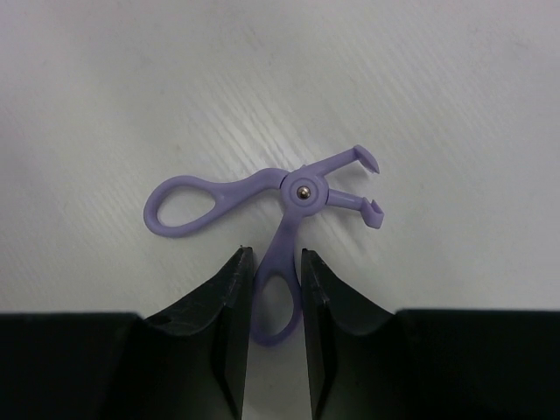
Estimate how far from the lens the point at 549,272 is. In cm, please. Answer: 15 centimeters
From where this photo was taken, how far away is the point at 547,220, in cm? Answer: 15 centimeters
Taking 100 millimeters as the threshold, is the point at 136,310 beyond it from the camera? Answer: Yes
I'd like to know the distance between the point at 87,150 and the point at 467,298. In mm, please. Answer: 178 millimeters
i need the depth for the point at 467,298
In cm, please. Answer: 15 centimeters
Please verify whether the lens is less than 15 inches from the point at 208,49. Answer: Yes
